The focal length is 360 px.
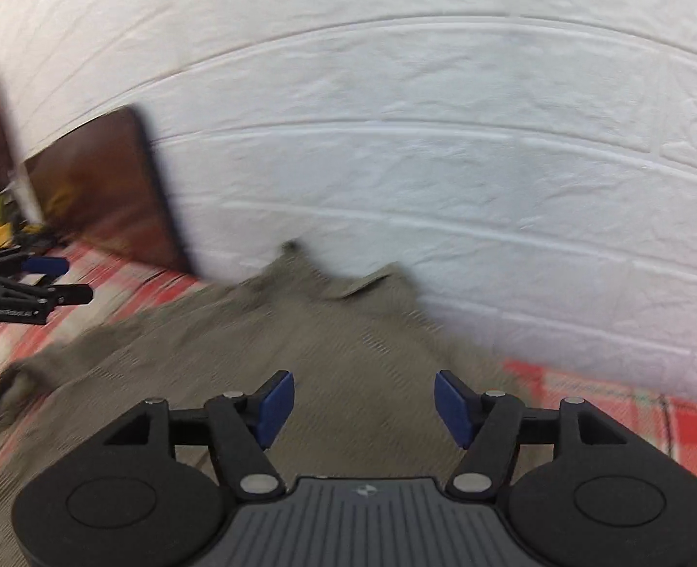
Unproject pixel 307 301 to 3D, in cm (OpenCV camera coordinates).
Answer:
(-3.9, 1.7, 34.5)

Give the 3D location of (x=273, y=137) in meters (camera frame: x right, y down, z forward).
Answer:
(-0.069, -0.132, 0.304)

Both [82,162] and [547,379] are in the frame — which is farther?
[82,162]

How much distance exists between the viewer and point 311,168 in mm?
306

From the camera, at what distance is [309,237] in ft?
1.17

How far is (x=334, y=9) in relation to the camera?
207 millimetres

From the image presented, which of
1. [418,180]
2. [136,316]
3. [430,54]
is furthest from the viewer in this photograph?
[136,316]

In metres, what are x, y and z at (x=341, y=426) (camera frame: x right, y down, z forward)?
(-0.006, 0.102, 0.245)

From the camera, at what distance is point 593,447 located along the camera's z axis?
0.06 meters

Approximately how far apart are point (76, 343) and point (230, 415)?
428mm

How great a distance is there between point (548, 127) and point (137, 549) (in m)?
0.26

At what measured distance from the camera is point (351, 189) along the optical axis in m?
0.30

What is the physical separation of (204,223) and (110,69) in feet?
0.89

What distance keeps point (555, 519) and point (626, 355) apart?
29.7 centimetres

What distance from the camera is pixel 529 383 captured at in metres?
0.26

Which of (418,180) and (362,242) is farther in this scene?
(362,242)

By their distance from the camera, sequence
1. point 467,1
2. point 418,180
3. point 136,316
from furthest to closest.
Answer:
point 136,316 > point 418,180 > point 467,1

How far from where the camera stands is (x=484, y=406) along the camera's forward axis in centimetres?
9.1

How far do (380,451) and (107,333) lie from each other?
361mm

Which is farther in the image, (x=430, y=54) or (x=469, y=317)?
(x=469, y=317)

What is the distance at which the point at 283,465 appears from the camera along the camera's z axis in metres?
0.23

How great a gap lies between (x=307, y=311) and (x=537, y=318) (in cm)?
20.9

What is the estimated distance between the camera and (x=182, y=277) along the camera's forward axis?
48.8 centimetres
